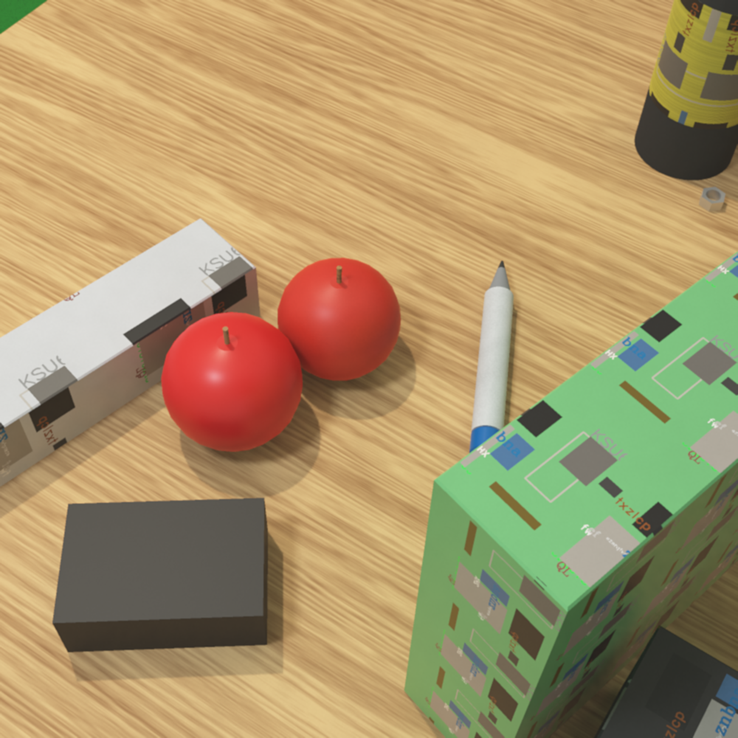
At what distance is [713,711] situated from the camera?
1.273ft

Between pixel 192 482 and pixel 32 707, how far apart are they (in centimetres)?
12.3

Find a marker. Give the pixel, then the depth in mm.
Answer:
[493,360], 545 mm

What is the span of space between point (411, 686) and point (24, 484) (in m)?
0.21

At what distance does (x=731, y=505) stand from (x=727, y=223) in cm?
30.0

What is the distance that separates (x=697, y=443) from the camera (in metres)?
0.33

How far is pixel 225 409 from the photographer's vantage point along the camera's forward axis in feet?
1.59

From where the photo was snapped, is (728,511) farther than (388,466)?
No

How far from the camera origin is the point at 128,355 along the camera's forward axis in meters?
0.52

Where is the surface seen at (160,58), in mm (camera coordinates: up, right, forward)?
(203, -136, 704)

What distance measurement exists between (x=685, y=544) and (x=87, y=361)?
0.29 metres

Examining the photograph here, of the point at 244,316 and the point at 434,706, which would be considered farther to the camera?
the point at 244,316

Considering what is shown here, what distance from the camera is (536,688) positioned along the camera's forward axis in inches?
13.51

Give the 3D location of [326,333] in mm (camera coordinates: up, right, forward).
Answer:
(17, -20, 513)

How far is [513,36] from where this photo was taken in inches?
28.59

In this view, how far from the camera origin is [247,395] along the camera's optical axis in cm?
48.4

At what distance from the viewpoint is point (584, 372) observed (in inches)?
13.39

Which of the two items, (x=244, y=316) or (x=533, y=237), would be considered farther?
(x=533, y=237)
